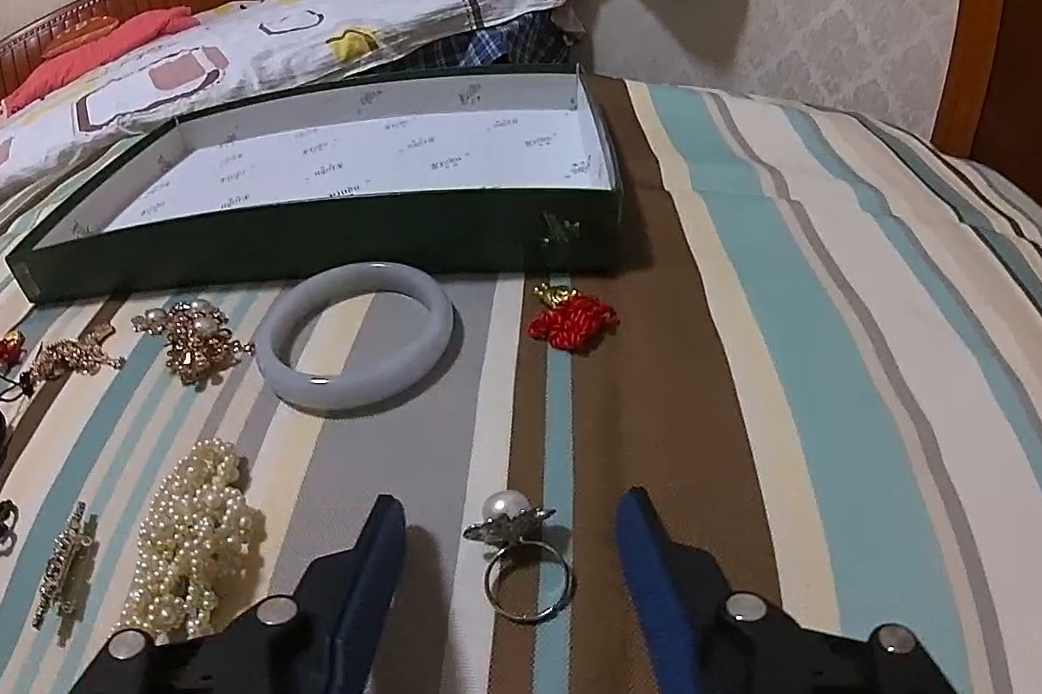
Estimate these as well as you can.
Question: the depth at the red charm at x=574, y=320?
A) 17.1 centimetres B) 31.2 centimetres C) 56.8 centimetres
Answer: A)

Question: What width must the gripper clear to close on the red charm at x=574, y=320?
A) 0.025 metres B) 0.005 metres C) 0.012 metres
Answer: A)

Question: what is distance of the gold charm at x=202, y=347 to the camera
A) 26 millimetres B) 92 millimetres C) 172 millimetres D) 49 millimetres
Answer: C)

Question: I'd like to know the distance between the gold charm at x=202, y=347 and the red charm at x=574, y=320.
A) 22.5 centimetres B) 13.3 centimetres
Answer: B)

